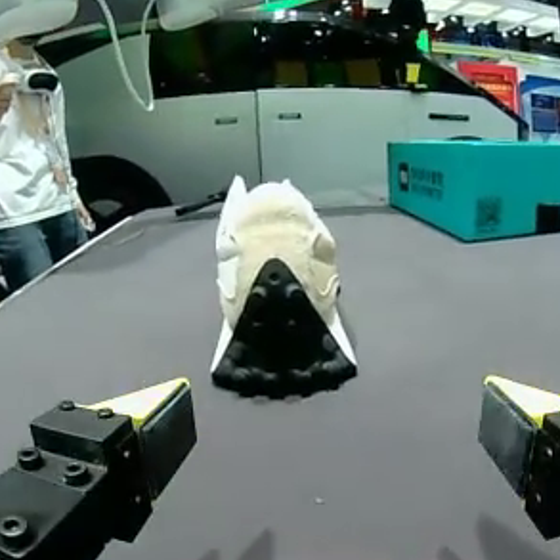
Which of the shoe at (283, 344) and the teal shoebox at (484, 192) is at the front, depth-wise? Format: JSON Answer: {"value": "shoe"}
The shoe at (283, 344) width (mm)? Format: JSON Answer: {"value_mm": 74}
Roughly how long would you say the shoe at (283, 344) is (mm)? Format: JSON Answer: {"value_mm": 128}
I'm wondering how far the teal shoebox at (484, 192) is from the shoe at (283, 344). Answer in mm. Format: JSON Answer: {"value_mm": 415}
